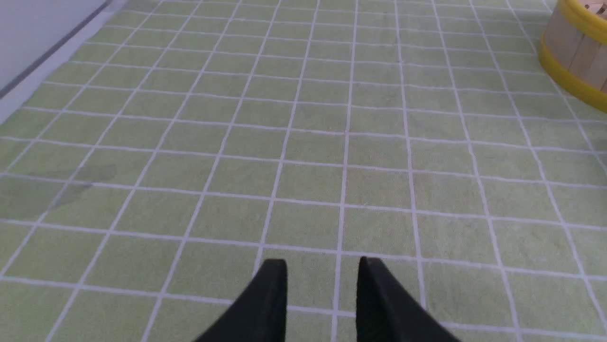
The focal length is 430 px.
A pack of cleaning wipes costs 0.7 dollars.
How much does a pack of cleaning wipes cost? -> 0.7 dollars
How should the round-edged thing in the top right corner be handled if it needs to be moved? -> Hold it securely and keep it level
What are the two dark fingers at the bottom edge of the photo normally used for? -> Gripping and picking things up
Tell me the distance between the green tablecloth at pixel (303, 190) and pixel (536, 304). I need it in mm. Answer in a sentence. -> From the green tablecloth at pixel (303, 190) to pixel (536, 304) it is 157 mm.
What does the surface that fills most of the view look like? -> It is a flat, dull green surface with a grid of pale lines, like tiles.
